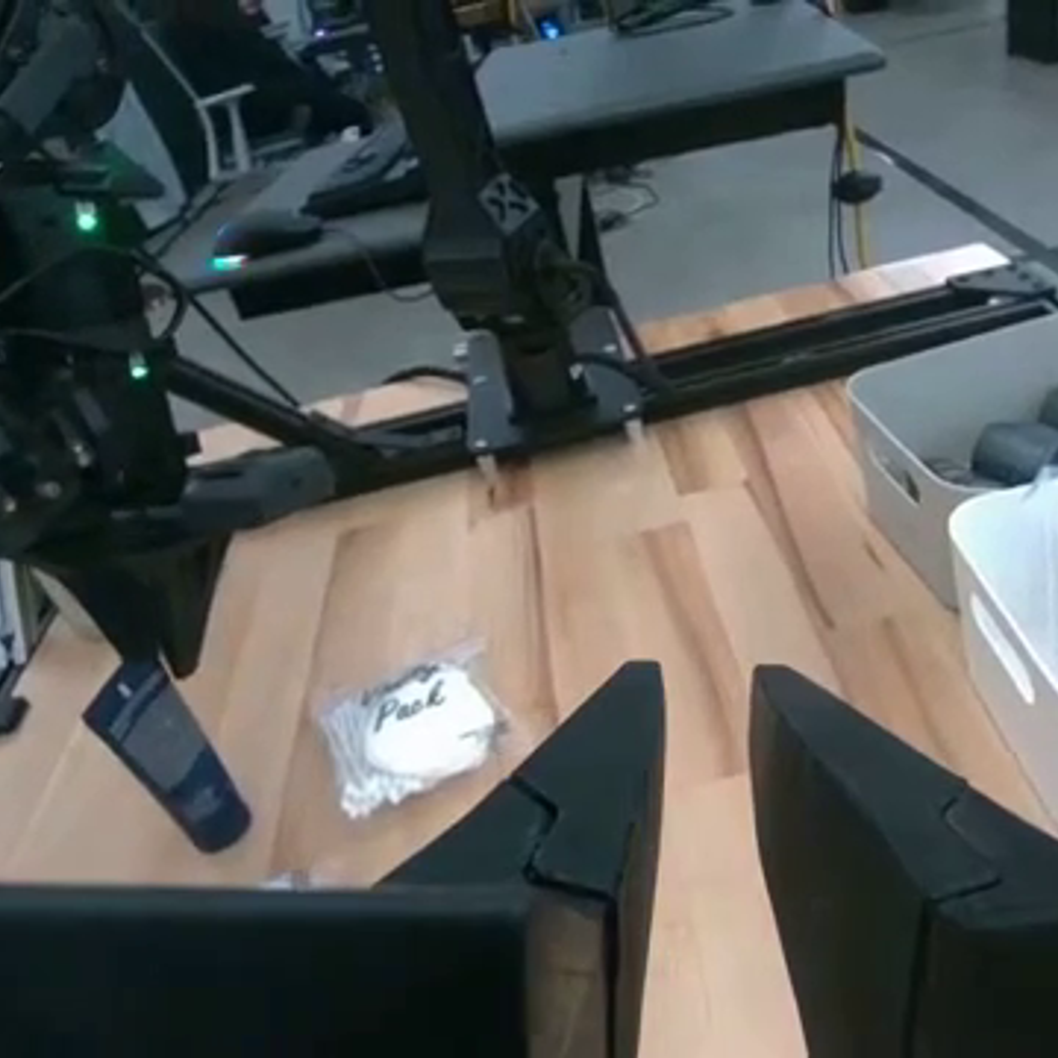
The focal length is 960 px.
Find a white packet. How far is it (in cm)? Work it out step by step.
Pixel: (415, 730)
Endpoints: (336, 762), (491, 698)
Apparent span = sqrt((491 - 336)**2 + (762 - 698)**2) = 168 px
Real span ~ 8.1 cm
Distance from the camera = focal length * real span / apparent span = 960 * 8.1 / 168 = 46.3 cm
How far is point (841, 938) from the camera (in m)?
0.074
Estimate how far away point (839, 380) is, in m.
0.692
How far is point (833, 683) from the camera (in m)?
0.453
